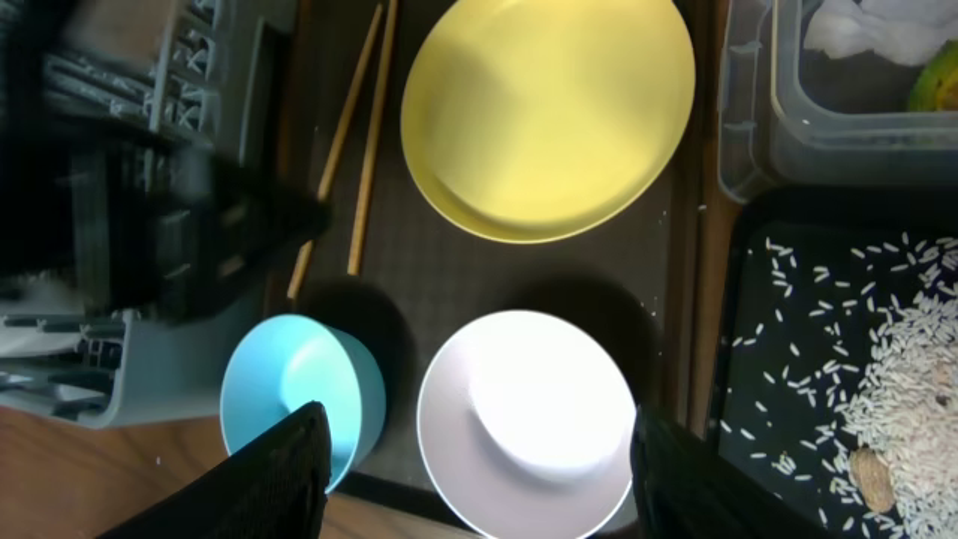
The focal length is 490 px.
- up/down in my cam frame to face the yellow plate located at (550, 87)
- Up.
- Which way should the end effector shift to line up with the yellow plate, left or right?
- Right.
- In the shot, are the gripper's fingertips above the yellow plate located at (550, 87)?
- Nope.
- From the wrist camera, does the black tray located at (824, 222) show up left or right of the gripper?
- Right.
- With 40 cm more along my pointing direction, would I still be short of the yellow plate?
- Nope.
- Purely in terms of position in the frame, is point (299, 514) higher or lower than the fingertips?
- Lower.
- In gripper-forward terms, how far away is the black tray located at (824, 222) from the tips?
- About 16 cm.
